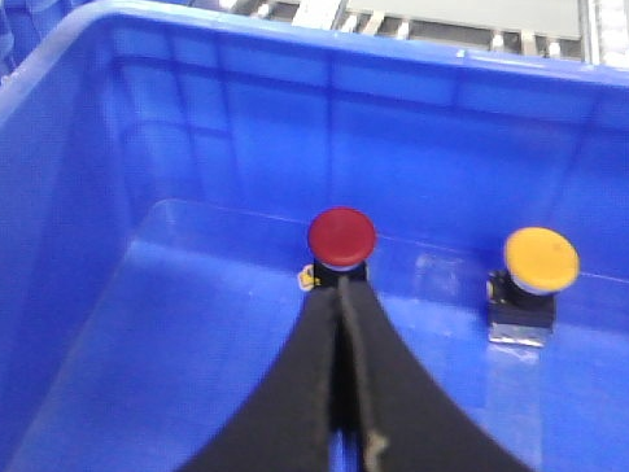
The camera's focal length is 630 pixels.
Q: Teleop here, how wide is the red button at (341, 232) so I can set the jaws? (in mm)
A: around 36 mm
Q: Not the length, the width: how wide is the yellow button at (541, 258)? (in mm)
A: around 37 mm
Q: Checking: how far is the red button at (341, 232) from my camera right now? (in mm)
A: around 343 mm
